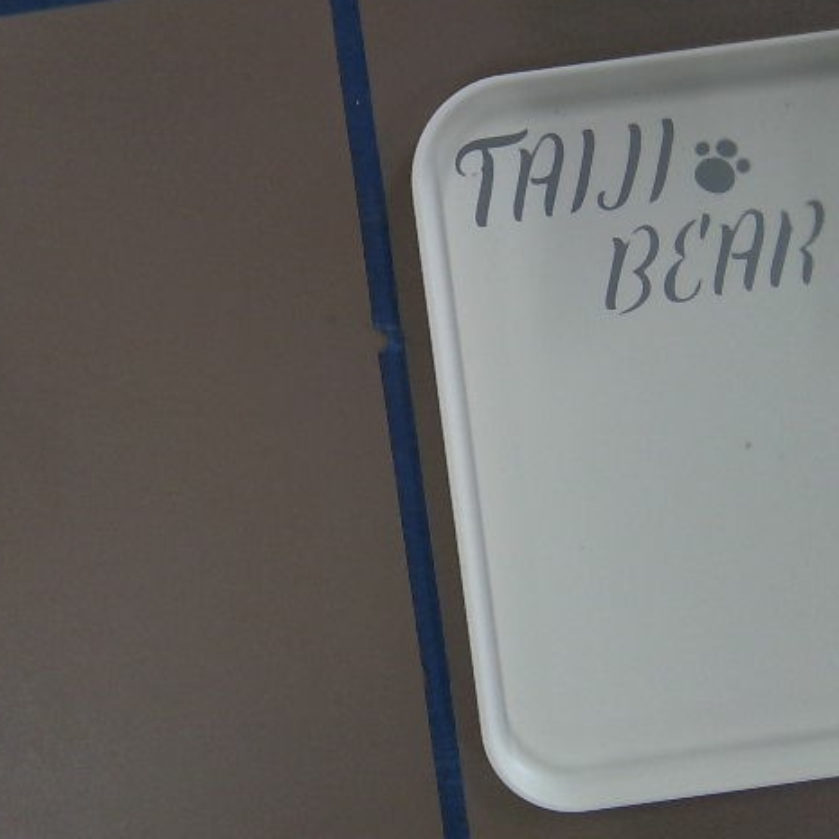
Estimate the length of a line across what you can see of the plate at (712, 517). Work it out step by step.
Physical span: about 27.4 cm
Opposite edges: (662, 55), (756, 787)
Span in pixels = sqrt((756 - 662)^2 + (787 - 55)^2) = 738 px
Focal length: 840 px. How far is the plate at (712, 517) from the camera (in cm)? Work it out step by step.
Depth = focal length * physical span / span in pixels = 840 * 27.4 / 738 = 31.2 cm
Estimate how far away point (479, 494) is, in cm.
31.1
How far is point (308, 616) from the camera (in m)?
0.32
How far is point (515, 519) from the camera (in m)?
0.31
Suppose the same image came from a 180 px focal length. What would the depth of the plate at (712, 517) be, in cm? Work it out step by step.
Depth = focal length * physical span / span in pixels = 180 * 27.4 / 738 = 6.7 cm
